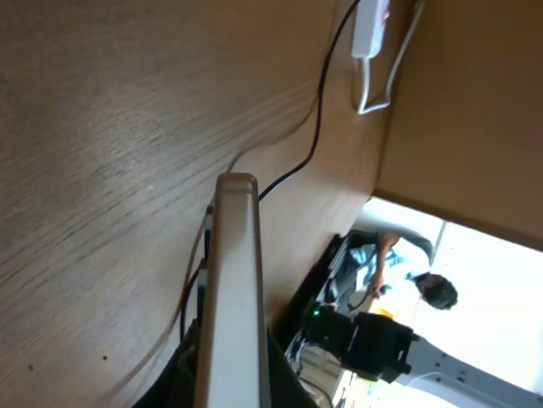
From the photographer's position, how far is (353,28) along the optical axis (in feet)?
1.550

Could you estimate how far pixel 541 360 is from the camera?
2.671m

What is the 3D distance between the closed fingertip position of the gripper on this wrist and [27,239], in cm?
11.6

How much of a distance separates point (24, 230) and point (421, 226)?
2.806 m

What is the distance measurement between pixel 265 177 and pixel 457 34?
25.33 inches

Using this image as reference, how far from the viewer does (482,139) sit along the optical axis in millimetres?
840

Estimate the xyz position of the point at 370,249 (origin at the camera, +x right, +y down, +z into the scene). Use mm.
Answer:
(705, 330, 2724)

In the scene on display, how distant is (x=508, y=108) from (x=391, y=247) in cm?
199.8

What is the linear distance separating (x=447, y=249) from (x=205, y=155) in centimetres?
278.7

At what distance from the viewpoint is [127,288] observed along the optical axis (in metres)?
0.223

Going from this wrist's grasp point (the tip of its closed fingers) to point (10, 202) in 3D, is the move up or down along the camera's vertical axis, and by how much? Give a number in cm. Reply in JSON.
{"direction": "up", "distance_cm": 3.5}

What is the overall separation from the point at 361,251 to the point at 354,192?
206.8 cm

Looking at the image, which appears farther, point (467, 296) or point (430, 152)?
point (467, 296)

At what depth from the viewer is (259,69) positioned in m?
0.294

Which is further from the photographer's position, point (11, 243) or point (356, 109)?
point (356, 109)

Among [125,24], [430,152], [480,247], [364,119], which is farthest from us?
[480,247]

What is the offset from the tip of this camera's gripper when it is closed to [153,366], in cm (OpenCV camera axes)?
(-8.1, 9.1, 17.9)

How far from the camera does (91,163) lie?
0.173m

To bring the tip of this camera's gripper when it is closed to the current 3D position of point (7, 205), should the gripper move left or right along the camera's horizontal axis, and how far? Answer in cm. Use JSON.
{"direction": "left", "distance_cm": 9.9}

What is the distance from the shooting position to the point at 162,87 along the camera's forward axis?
20.3 centimetres

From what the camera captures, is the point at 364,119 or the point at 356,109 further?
the point at 364,119

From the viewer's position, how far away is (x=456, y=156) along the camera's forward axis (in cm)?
88.3

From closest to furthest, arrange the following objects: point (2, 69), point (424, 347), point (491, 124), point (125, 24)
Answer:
point (2, 69), point (125, 24), point (424, 347), point (491, 124)

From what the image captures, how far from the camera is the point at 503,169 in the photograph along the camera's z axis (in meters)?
0.846

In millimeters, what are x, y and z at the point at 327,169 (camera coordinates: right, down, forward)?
(80, -50, 543)

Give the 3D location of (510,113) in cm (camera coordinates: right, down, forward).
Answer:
(48.6, -18.4, 79.2)

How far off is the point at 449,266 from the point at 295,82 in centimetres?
273.8
